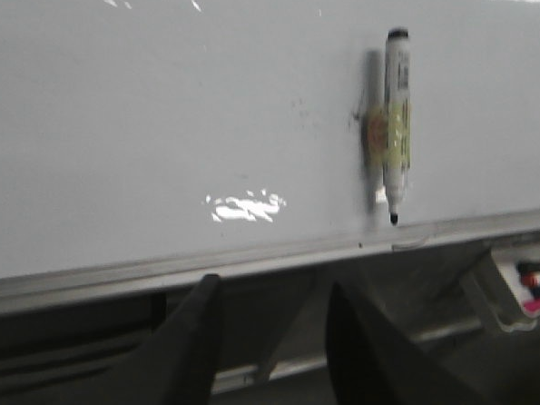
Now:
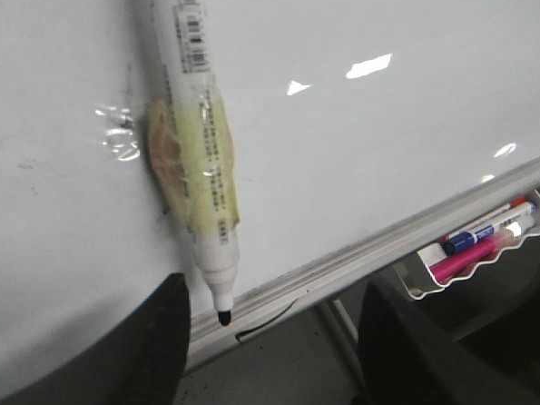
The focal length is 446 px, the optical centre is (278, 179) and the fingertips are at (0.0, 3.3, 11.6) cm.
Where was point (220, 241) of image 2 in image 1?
[401, 171]
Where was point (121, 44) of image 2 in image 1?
[362, 80]
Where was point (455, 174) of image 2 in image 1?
out of view
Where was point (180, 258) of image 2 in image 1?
[367, 192]
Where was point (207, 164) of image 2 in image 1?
[401, 132]
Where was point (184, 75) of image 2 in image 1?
[398, 91]
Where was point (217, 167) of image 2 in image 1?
[405, 135]
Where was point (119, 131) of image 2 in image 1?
[353, 119]
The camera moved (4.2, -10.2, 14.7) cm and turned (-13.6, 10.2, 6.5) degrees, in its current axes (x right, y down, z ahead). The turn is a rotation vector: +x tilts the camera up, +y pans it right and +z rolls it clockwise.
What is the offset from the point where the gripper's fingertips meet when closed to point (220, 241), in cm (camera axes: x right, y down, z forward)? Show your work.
Same point in image 1: (401, 171)
Lens distortion: small
Without the rotation = (401, 171) rotated by (13.6, -10.2, -6.5) degrees = (314, 55)
Shift in y = 55 - 241 = -186 px
Pixels from centre = 55 - 179 = -124 px
Depth = (focal length · move down - pixels from centre · move ahead) / shift = (446 · (-10.2) - (-124) · 14.7) / (-186) = (-4549.2 - (-1822.8)) / (-186) = -2726.4 / (-186) = 14.7 cm
Right of the camera = (x - centre x) · depth / focal length = (220 - 278) · 14.7 / 446 = -1.9 cm
Down from the camera = (y - centre y) · depth / focal length = (241 - 179) · 14.7 / 446 = 2.0 cm
From the fingertips = (right, down, depth) - fingertips = (-1.9, 2.0, 14.7) - (0.0, 3.3, 11.6) = (-1.9, -1.3, 3.1) cm
Would the fingertips close on that exact spot? no
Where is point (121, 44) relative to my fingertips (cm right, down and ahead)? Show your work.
Same point in image 1: (362, 80)
Lens distortion: small
Without the rotation = (362, 80) rotated by (13.6, -10.2, -6.5) degrees = (266, -42)
Shift in x = 266 - 121 = 145 px
Pixels from centre = 266 - 278 = -12 px
Depth = (focal length · move right - pixels from centre · move ahead) / shift = (446 · 4.2 - (-12) · 14.7) / 145 = (1873.2 - (-176.4)) / 145 = 2049.6 / 145 = 14.1 cm
Right of the camera = (x - centre x) · depth / focal length = (121 - 278) · 14.1 / 446 = -5.0 cm
Down from the camera = (y - centre y) · depth / focal length = (44 - 179) · 14.1 / 446 = -4.3 cm
From the fingertips = (right, down, depth) - fingertips = (-5.0, -4.3, 14.1) - (0.0, 3.3, 11.6) = (-5.0, -7.6, 2.5) cm
Would the fingertips close on that exact spot? no
